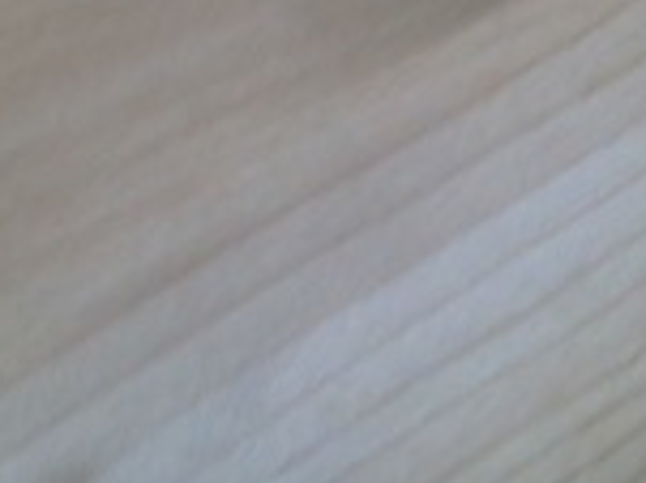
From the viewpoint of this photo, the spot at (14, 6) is 19.2 cm away.
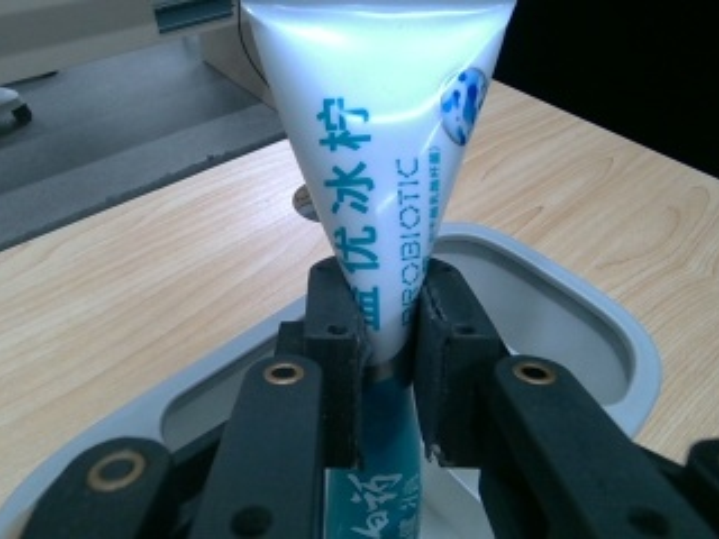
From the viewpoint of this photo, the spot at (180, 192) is 34.0 cm away.
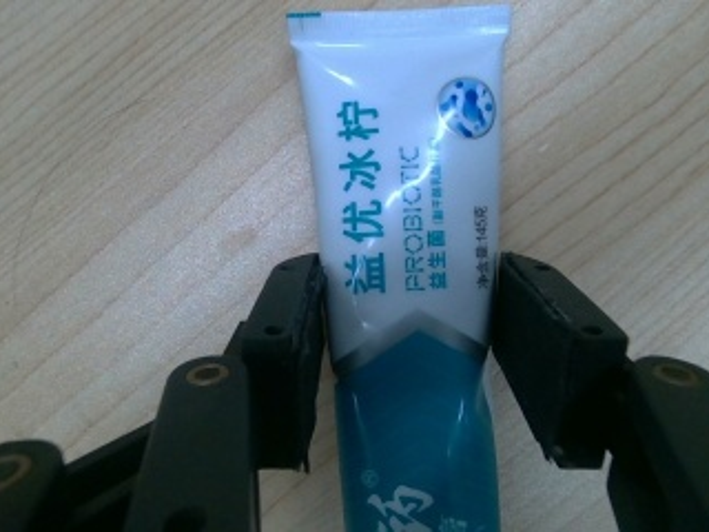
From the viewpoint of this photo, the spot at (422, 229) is 8.2 cm away.
